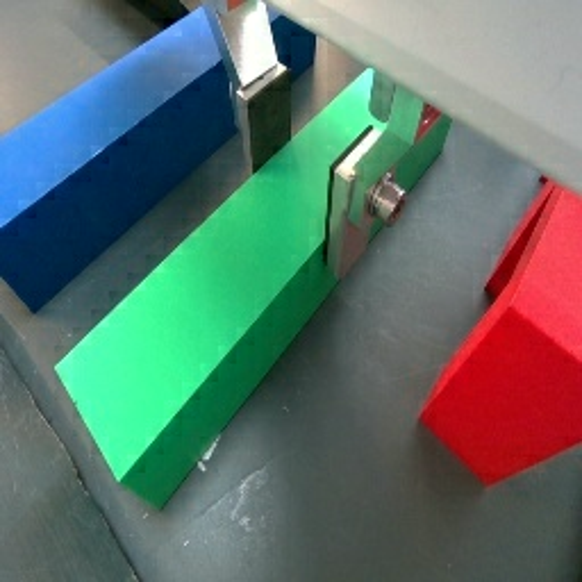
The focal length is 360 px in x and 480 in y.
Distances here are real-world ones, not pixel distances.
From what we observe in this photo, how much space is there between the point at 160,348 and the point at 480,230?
160 millimetres

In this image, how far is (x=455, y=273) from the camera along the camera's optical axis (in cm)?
17.0

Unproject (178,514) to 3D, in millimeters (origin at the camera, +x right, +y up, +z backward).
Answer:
(-38, -60, -126)

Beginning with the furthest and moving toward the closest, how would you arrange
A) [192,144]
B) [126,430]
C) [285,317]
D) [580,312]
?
[192,144], [285,317], [126,430], [580,312]

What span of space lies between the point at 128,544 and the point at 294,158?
0.133m

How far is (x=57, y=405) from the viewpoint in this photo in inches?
5.55

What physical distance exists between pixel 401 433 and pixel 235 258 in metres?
0.083

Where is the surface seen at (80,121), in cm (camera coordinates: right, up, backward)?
(-9.0, 5.6, -15.4)

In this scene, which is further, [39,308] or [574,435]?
[39,308]

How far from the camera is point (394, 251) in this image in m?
0.175

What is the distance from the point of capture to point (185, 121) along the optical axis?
0.572 ft

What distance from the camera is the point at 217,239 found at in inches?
5.61

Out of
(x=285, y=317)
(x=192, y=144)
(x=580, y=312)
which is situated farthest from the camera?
(x=192, y=144)

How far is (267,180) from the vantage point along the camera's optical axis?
15.8 cm

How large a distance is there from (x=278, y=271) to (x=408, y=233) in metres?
0.079

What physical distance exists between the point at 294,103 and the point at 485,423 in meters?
0.171

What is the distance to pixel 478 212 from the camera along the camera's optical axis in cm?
18.6

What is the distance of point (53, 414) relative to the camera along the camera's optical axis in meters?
0.139

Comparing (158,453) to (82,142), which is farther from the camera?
(82,142)

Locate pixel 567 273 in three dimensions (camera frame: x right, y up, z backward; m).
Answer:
(0.071, 0.003, -0.088)

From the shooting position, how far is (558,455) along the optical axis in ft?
0.446

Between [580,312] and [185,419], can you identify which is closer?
[580,312]

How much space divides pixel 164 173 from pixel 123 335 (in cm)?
7.8
